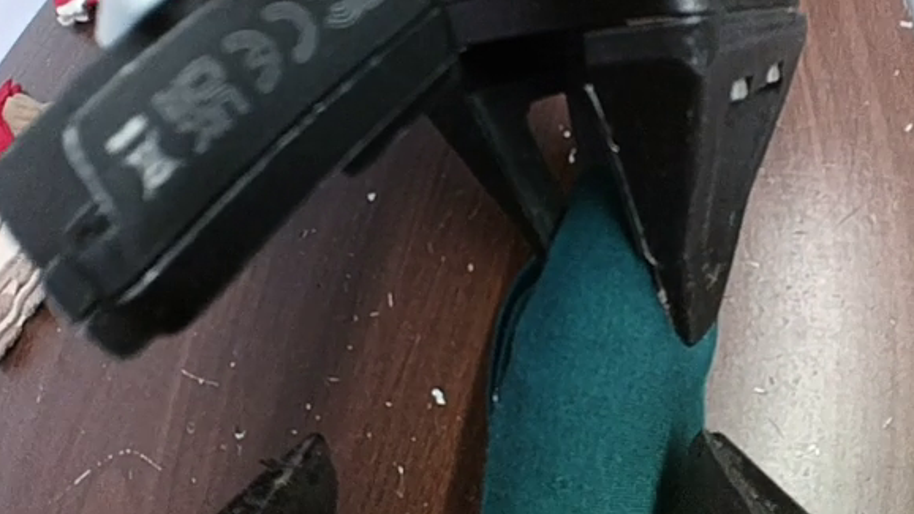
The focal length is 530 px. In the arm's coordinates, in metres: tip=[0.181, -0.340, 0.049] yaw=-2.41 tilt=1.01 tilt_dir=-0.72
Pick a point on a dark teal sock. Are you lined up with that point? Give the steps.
Dark teal sock: at (595, 410)
Where the gripper would land if lowered vertically: (511, 464)
Gap right in the image ≈ 0.017 m
Gap up in the image ≈ 0.009 m
Image right, in the arm's axes = (cos(yaw), sin(yaw)) = (cos(-2.41), sin(-2.41)) = (-0.744, -0.668)
Image up, in the arm's axes = (-sin(yaw), cos(yaw)) = (0.668, -0.744)
Move = gap right × image right + gap up × image up = 0.017 × (-0.744, -0.668) + 0.009 × (0.668, -0.744) = (-0.007, -0.018) m
Goal = tip + move = (0.181, -0.340) + (-0.007, -0.018) = (0.174, -0.358) m
Length of the move = √((-0.007)² + (-0.018)²) = 0.019 m
Lined up (within 0.02 m)? 0.019 < 0.02, so yes
